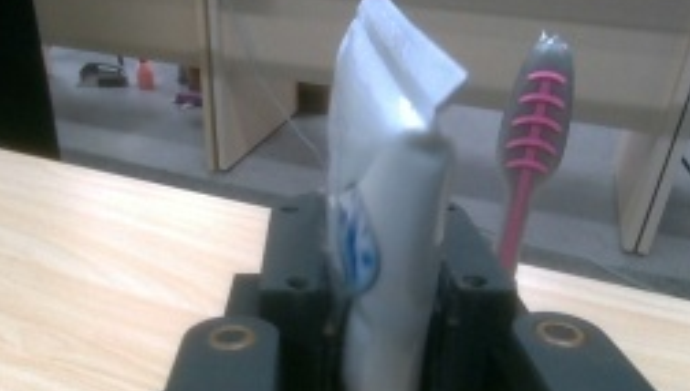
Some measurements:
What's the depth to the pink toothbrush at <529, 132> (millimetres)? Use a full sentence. Seen from the camera, the pink toothbrush at <529, 132> lies at a depth of 120 millimetres.
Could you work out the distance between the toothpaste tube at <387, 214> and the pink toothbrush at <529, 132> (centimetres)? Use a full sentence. The toothpaste tube at <387, 214> and the pink toothbrush at <529, 132> are 5.9 centimetres apart.
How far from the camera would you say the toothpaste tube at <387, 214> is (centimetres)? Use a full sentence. From the lens, the toothpaste tube at <387, 214> is about 7.2 centimetres away.
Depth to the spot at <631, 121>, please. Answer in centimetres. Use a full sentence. From where the picture was taken, the spot at <631, 121> is about 142.6 centimetres away.
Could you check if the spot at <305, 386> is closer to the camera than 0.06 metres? No.
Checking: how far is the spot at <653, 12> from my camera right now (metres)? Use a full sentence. From the lens, the spot at <653, 12> is about 1.305 metres away.
